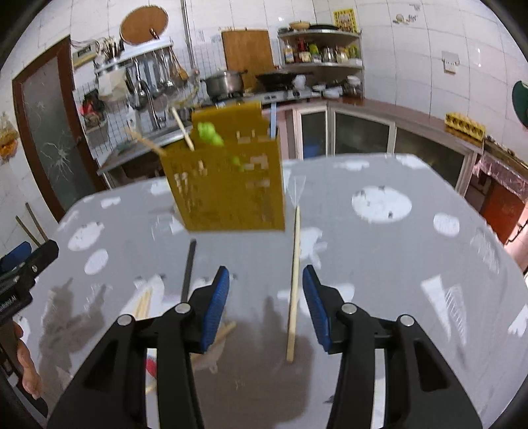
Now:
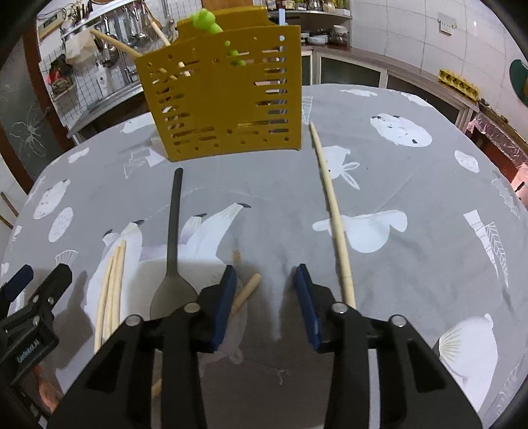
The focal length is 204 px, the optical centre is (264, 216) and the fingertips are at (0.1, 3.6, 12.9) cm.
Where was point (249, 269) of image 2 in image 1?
[230, 319]
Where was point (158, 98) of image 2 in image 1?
[178, 187]
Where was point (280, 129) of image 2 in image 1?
[267, 218]
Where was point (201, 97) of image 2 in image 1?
[209, 191]
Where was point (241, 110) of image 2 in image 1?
[238, 202]
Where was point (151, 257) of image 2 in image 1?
[170, 302]
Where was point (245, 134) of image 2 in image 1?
[241, 219]
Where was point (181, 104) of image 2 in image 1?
[194, 193]
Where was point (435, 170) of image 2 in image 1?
[402, 242]
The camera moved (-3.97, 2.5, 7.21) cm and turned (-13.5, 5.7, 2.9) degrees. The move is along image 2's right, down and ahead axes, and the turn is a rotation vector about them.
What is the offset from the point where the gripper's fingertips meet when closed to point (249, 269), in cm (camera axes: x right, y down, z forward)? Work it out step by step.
In image 1: (230, 319)
Lens distortion: too large to triangulate
Depth by eye ≈ 12.8 cm
Right of the camera = (x − centre x) × depth / focal length = (249 − 264) × 12.8 / 204 = -0.9 cm
Down from the camera = (y − centre y) × depth / focal length = (269 − 216) × 12.8 / 204 = 3.3 cm
From the fingertips = (right, down, depth) − fingertips = (-0.9, 3.3, 12.8) − (0.1, 3.6, 12.9) = (-1.0, -0.3, -0.1) cm
Between the fingers? yes
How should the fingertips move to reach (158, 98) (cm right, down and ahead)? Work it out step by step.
In image 1: (178, 187)
Lens distortion: too large to triangulate
Depth by eye ≈ 15.3 cm
Right of the camera ≈ -10.3 cm
Down from the camera ≈ -11.4 cm
From the fingertips = (right, down, depth) − fingertips = (-10.3, -11.4, 15.3) − (0.1, 3.6, 12.9) = (-10.4, -15.0, 2.4) cm
Between the fingers? no
